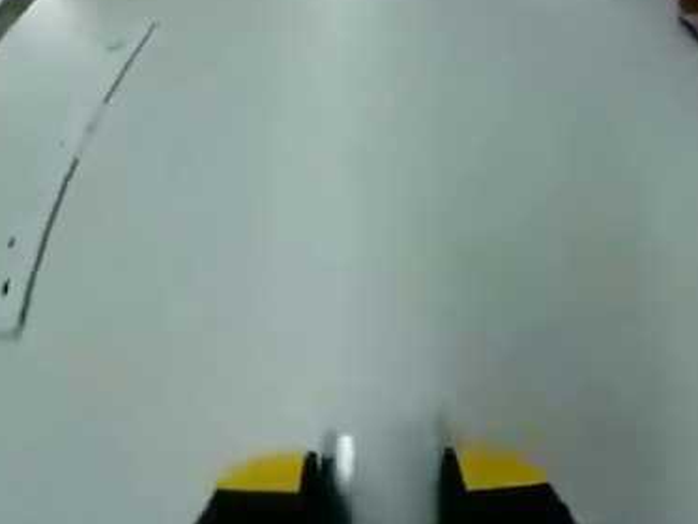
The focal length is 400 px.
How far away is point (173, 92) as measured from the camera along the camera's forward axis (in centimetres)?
23.1

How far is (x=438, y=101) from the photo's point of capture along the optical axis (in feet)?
0.63

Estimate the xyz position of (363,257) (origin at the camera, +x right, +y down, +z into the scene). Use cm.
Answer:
(0.6, -0.2, 16.3)

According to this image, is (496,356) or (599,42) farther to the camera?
(599,42)

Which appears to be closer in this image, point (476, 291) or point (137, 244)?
point (476, 291)

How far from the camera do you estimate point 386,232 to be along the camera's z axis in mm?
166

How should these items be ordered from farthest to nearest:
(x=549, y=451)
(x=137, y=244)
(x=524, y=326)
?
1. (x=137, y=244)
2. (x=524, y=326)
3. (x=549, y=451)

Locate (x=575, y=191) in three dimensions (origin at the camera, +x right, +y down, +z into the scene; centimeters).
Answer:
(10.5, -3.3, 16.0)

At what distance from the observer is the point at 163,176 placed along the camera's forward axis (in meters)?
0.20

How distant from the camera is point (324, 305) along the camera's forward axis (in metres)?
0.16

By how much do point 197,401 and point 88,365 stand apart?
0.07m

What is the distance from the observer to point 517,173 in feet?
0.55

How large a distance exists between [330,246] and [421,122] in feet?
0.26

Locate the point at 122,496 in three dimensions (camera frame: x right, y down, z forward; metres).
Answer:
(-0.105, 0.105, 0.134)

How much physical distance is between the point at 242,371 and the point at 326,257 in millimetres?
59

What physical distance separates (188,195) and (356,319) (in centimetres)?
11.0

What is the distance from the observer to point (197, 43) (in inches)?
9.99

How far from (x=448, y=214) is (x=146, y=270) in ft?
0.48

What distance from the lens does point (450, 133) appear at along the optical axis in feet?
0.60

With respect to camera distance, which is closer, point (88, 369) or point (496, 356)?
point (496, 356)

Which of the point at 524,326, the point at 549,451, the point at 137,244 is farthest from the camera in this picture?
the point at 137,244

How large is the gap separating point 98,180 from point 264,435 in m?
0.19

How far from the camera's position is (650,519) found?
98 millimetres
